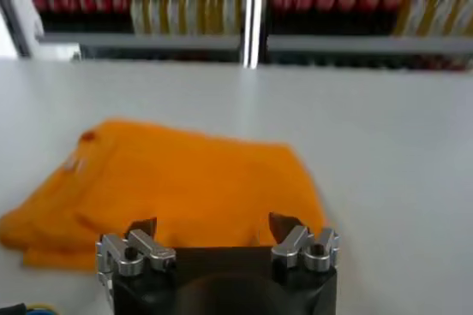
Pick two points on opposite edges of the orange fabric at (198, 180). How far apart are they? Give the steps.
Actual span ≈ 31.3 cm
Edge pixels: (19, 206), (303, 166)
Apparent span = √((303 - 19)² + (206 - 166)²) = 287 px
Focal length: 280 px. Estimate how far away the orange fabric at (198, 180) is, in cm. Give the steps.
Distance from the camera = focal length · actual span / apparent span = 280 · 31.3 / 287 = 30.5 cm
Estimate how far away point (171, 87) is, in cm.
53.6
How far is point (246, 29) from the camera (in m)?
0.950
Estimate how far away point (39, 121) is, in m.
0.455
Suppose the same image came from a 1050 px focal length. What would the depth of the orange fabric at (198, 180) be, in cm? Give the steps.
Distance from the camera = focal length · actual span / apparent span = 1050 · 31.3 / 287 = 114.5 cm
